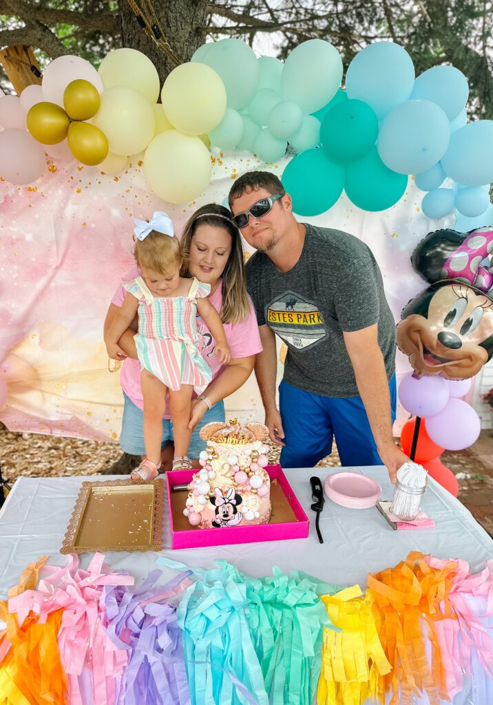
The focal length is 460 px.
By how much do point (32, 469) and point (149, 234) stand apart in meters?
2.88

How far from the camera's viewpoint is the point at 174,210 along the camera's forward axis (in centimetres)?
286

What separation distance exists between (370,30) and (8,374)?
3539mm

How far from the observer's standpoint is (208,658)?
1.07 metres

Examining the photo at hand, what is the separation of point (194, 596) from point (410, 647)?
1.80 feet

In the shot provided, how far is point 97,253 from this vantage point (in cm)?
289

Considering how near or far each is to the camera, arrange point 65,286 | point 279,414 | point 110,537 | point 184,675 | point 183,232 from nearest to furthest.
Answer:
point 184,675 < point 110,537 < point 183,232 < point 279,414 < point 65,286

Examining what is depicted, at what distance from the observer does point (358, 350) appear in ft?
5.85

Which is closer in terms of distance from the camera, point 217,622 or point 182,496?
point 217,622

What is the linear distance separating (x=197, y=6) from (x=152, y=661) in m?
3.35

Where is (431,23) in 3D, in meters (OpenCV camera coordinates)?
(1.29, -2.29, 3.22)

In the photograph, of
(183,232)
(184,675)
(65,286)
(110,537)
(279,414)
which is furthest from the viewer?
(65,286)

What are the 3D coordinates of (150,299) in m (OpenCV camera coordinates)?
(-0.37, -0.21, 1.78)

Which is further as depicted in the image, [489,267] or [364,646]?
[489,267]

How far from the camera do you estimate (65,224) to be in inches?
111

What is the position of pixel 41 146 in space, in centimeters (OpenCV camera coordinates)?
(-105, -106, 237)

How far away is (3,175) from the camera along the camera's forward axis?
2305 mm

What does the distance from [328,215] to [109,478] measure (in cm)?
221

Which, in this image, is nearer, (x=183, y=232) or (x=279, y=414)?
(x=183, y=232)

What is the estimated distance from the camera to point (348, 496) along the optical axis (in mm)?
1545

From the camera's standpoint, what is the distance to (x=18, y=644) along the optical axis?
1034mm

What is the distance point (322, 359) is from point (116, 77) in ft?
5.41

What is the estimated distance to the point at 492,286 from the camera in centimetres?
226
